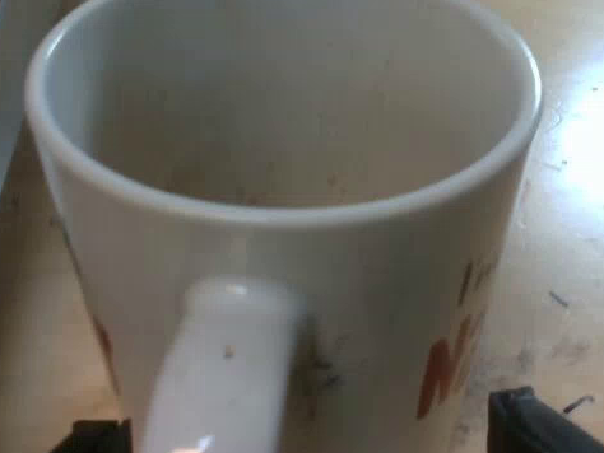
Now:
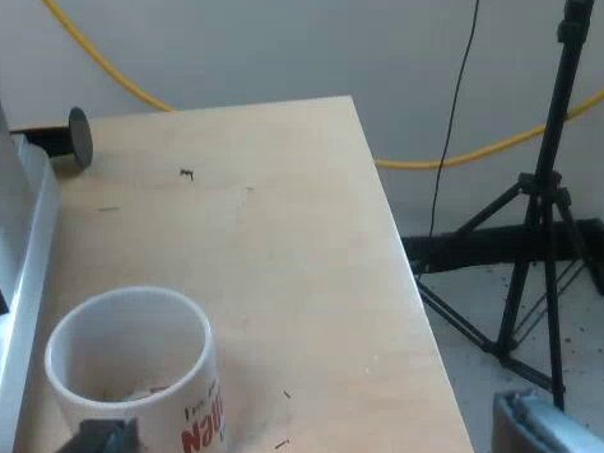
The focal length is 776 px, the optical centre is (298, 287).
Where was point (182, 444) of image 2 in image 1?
[423, 377]
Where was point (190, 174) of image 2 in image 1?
out of view
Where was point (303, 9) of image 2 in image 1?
out of view
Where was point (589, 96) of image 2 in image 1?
out of view
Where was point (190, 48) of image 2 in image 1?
out of view
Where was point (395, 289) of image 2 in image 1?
out of view
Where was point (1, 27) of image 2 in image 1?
out of view
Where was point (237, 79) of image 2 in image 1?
out of view
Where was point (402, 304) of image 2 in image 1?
out of view
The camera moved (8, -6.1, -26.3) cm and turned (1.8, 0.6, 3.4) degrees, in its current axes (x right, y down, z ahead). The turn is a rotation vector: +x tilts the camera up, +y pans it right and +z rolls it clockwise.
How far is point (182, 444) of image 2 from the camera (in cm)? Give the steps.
Match in image 1: (423, 377)
Lens distortion: small
With the camera's turn undone = (423, 377) rotated by (-1.8, -0.6, -3.4) degrees = (421, 394)
Parallax in x = 421 - 182 = 239 px
Pixels from centre = 421 - 298 = 123 px
Depth = (focal length * move right - pixels from centre * move ahead) / parallax = (776 * 8 - 123 * (-26.3)) / 239 = (6208 - (-3234.9)) / 239 = 9442.9 / 239 = 39.5 cm
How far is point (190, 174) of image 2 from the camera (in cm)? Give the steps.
Match in image 1: out of view, so can't triangulate
Estimated depth ~ 66.5 cm
